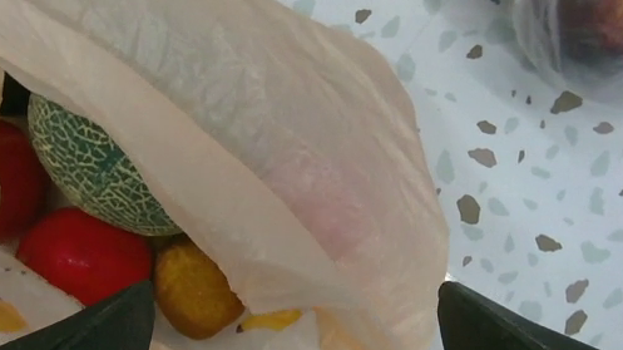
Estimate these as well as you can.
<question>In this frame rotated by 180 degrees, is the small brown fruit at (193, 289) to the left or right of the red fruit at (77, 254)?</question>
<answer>left</answer>
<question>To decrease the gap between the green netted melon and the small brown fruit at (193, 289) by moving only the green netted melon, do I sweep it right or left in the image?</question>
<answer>right</answer>
